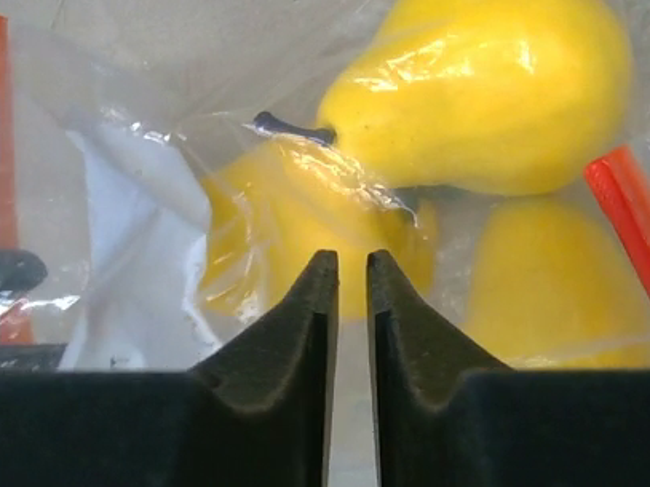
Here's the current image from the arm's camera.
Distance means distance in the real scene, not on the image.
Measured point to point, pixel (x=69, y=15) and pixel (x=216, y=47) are 7.4 centimeters apart.
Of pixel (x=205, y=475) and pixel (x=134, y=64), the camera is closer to pixel (x=205, y=475).
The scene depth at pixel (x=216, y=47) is 25.4 centimeters.
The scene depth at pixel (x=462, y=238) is 23.8 centimeters.
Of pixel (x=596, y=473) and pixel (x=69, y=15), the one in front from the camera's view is pixel (x=596, y=473).
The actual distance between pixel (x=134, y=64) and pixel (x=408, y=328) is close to 21.7 centimeters.
